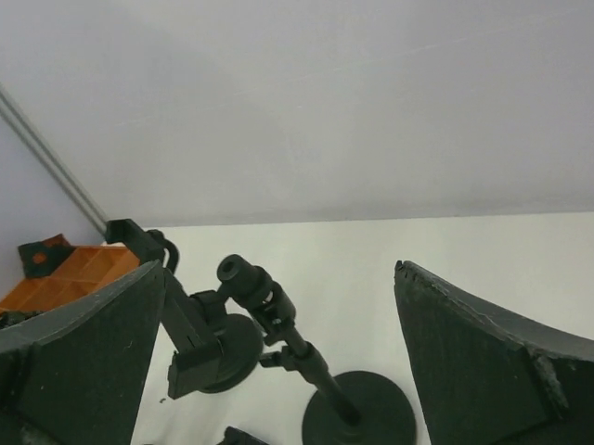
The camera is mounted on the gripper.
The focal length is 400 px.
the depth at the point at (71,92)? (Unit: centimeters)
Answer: 70.0 cm.
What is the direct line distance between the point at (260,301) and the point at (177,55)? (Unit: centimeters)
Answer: 46.3 cm.
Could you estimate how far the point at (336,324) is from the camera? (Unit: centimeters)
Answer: 50.1 cm.
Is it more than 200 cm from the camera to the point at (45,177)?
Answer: Nope.
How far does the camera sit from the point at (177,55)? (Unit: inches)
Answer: 22.6 in.
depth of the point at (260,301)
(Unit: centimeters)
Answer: 24.7 cm.
